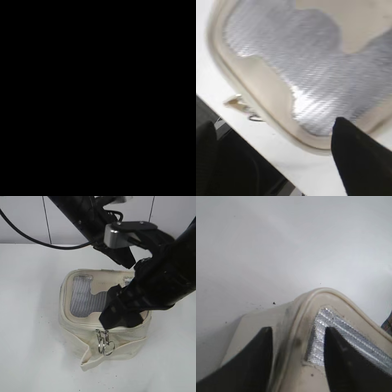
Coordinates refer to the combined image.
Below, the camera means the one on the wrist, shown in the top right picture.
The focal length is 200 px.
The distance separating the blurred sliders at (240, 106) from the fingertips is 19 centimeters.
